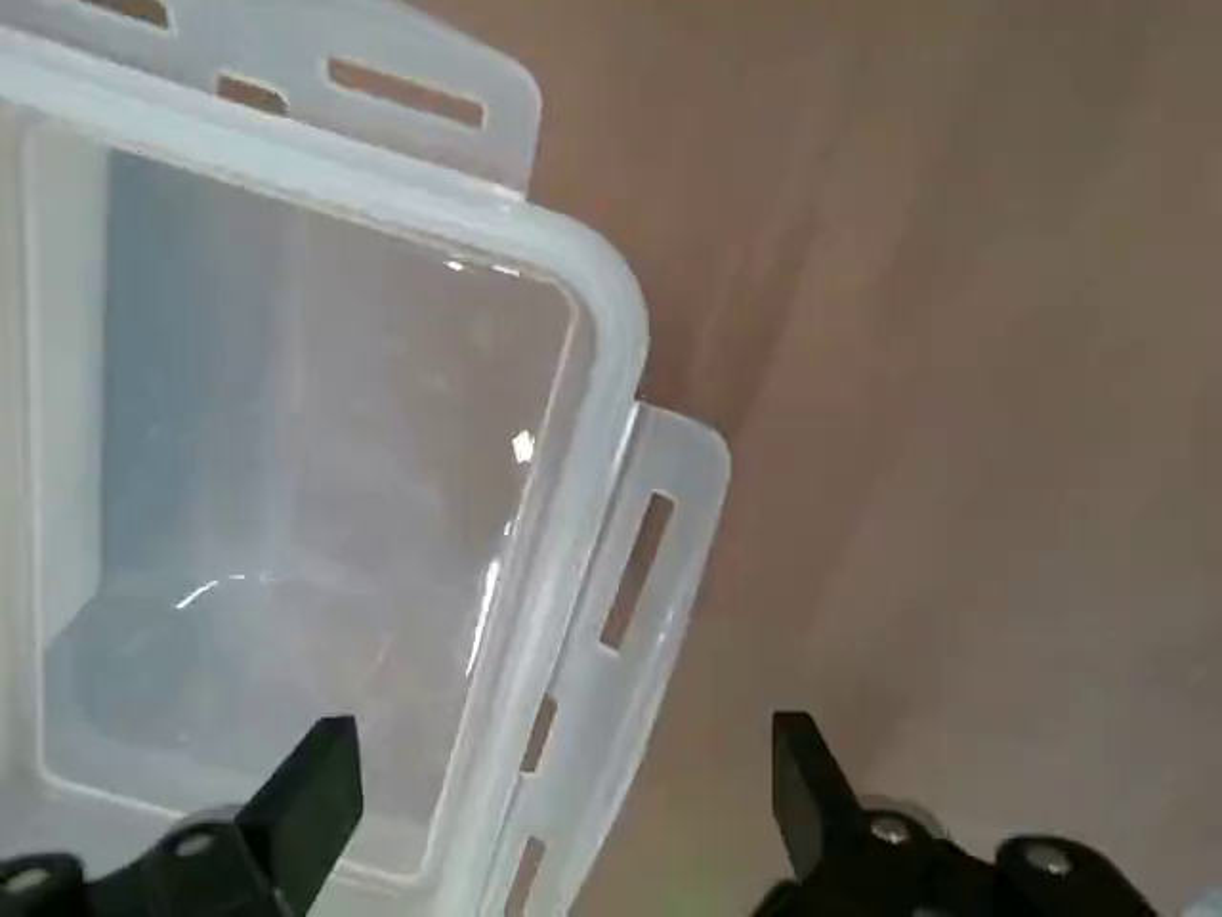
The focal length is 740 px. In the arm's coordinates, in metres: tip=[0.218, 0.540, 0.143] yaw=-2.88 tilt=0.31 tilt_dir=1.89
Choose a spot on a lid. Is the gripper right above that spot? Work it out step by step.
Lid: at (337, 428)
Spot straight below the gripper: (578, 595)
Offset right in the picture ≈ -0.090 m
Offset up in the picture ≈ 0.016 m
Picture right, in the arm's axes = (cos(yaw), sin(yaw)) = (cos(-2.88), sin(-2.88)) = (-0.966, -0.259)
Picture up, in the arm's axes = (-sin(yaw), cos(yaw)) = (0.259, -0.966)
Move = offset right * picture right + offset up * picture up = -0.090 * (-0.966, -0.259) + 0.016 * (0.259, -0.966) = (0.091, 0.008) m
Target = tip + move = (0.218, 0.540) + (0.091, 0.008) = (0.309, 0.548) m
Length of the move = sqrt(0.091^2 + 0.008^2) = 0.091 m
Lined up (within 0.02 m)? 0.091 >= 0.02, so no
